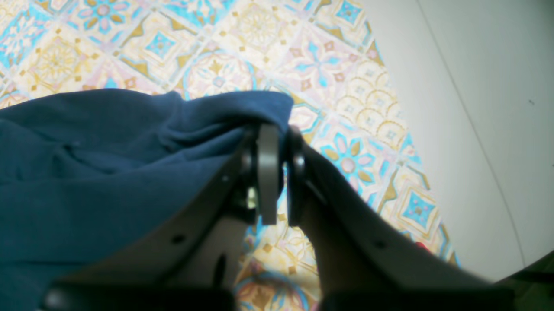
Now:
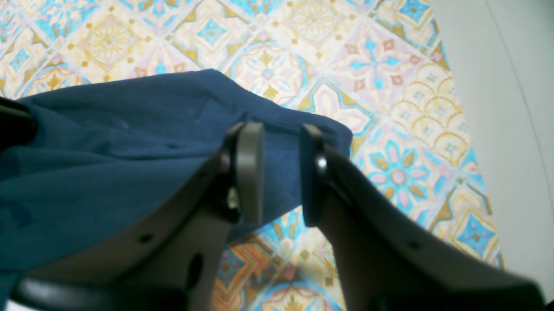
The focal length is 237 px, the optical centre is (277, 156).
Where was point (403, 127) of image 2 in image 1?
[348, 119]
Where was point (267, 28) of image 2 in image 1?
[215, 38]
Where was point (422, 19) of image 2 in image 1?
[356, 21]
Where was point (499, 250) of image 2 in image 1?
[440, 220]
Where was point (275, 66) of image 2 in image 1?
[226, 74]
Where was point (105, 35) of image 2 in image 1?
[52, 57]
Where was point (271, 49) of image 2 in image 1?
[220, 58]
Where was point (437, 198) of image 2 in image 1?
[383, 180]
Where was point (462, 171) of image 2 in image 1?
[402, 154]
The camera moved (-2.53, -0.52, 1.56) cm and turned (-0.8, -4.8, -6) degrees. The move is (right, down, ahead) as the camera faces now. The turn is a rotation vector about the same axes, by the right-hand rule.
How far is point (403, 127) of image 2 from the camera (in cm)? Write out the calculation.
Match in image 1: (348, 119)
Lens distortion: small
Corrected for the turn = (348, 119) rotated by (0.8, 4.8, 6) degrees = (374, 123)
Disparity in x = 374 - 403 = -29 px
Pixels from centre = 374 - 277 = 97 px
Depth = (focal length * move right - pixels from centre * move ahead) / disparity = (237 * (-2.53) - 97 * 1.56) / (-29) = (-599.61 - 151.32) / (-29) = -750.93 / (-29) = 25.9 cm
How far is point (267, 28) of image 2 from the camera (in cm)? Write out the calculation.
Match in image 1: (215, 38)
Lens distortion: small
Corrected for the turn = (215, 38) rotated by (0.8, 4.8, 6) degrees = (248, 31)
Disparity in x = 248 - 267 = -19 px
Pixels from centre = 248 - 277 = -29 px
Depth = (focal length * move right - pixels from centre * move ahead) / disparity = (237 * (-2.53) - (-29) * 1.56) / (-19) = (-599.61 - (-45.24)) / (-19) = -554.37 / (-19) = 29.2 cm
